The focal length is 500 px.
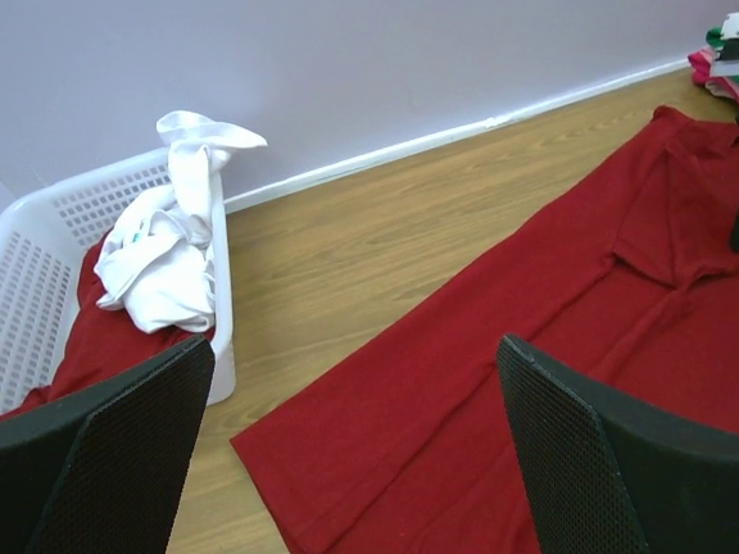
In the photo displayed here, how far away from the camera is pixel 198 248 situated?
536 millimetres

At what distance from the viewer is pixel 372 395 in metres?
0.444

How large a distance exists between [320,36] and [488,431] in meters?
0.461

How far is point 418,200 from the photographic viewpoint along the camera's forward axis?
24.23 inches

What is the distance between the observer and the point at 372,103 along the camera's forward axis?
0.648 metres

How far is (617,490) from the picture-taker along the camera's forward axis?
0.252 feet

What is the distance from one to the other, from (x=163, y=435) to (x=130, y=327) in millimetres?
431

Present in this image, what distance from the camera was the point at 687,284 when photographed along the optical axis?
1.465ft

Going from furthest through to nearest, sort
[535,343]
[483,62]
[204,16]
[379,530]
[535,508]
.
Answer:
[483,62] → [204,16] → [535,343] → [379,530] → [535,508]

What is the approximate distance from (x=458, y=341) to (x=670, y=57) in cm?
54.8

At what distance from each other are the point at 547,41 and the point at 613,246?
1.016 ft

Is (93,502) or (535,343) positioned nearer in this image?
(93,502)

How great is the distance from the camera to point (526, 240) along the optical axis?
0.527 m

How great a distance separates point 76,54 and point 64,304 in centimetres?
28.1

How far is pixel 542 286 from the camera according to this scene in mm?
486

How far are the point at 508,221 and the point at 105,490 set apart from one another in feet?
1.711

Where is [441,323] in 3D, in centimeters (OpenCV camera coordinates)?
(6.9, 4.5, 48.0)

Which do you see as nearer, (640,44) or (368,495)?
(368,495)

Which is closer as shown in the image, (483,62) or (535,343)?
(535,343)

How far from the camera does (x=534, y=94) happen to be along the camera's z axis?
68.9 centimetres

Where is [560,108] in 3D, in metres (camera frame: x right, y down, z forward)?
(0.260, -0.230, 0.682)

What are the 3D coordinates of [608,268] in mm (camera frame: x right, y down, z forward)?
(231, -8, 481)

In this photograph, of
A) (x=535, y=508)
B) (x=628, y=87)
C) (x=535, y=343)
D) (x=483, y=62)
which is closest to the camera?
(x=535, y=508)
